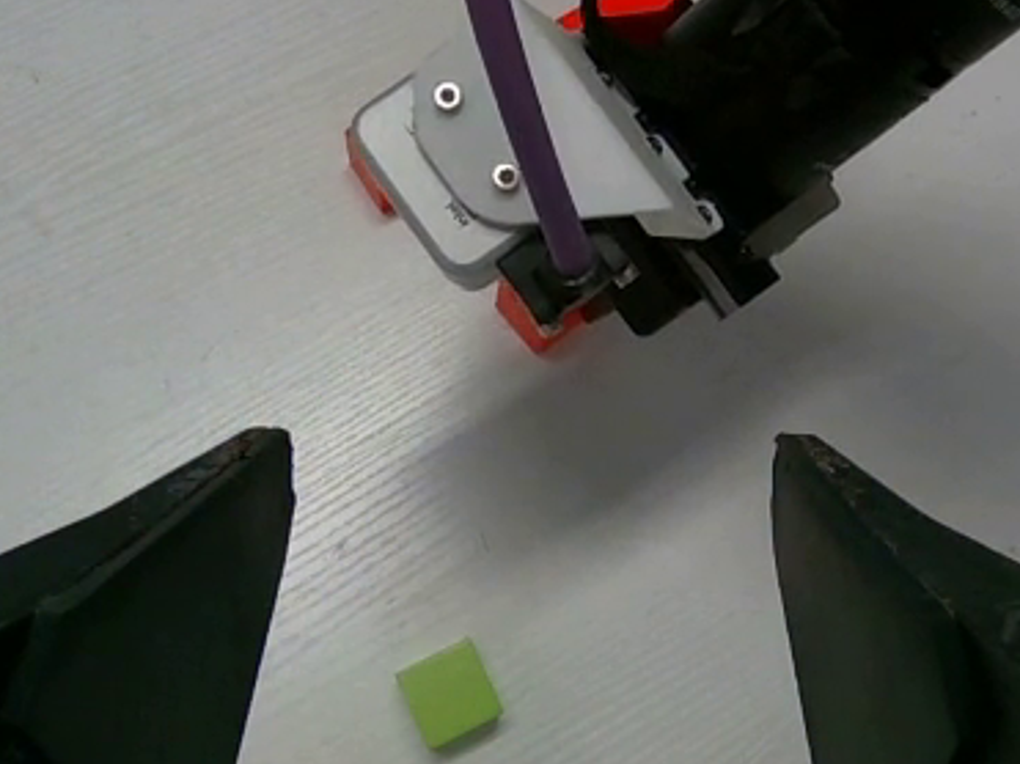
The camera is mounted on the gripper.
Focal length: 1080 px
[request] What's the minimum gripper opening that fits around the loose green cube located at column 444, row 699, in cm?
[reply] About 2.6 cm.
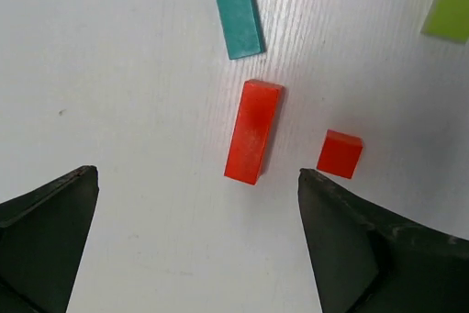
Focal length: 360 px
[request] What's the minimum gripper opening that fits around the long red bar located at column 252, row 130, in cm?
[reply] About 2.5 cm.
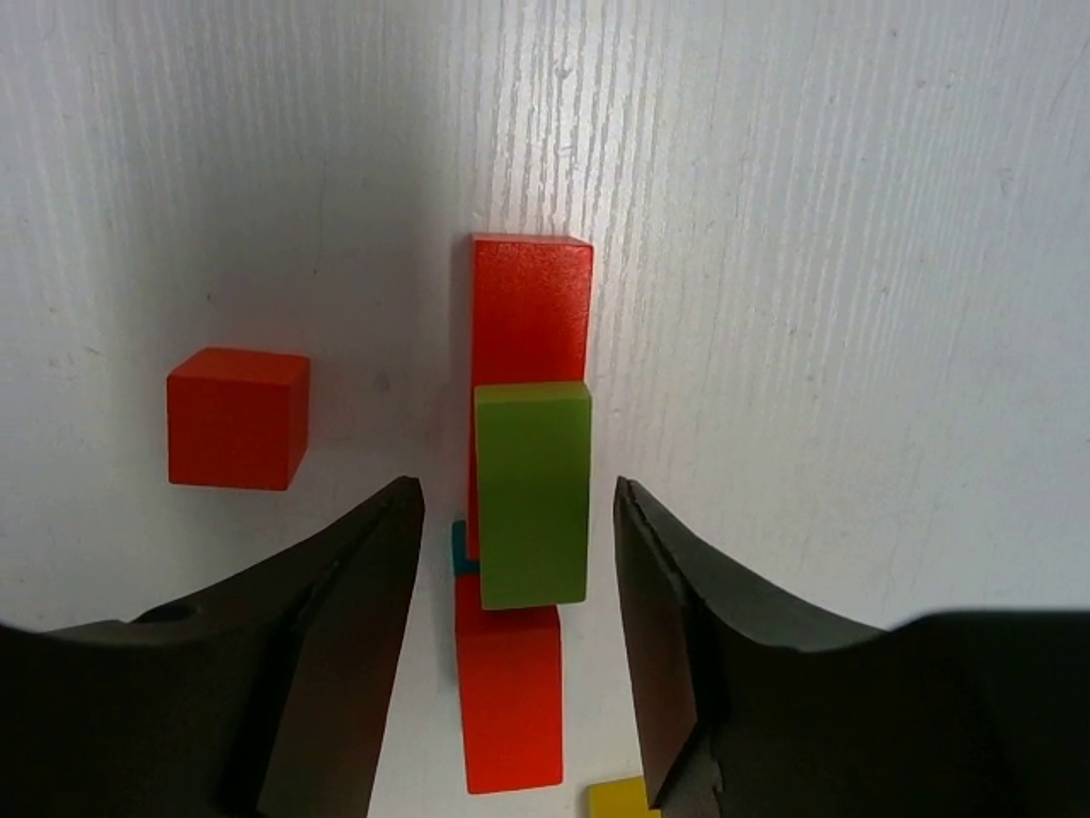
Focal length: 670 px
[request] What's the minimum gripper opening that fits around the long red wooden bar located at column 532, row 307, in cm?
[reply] About 2.5 cm.
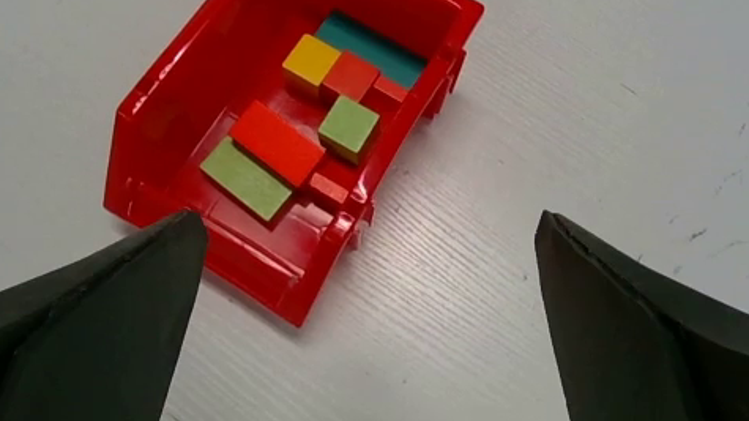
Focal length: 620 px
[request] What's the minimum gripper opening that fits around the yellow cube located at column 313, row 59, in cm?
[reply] About 2.4 cm.
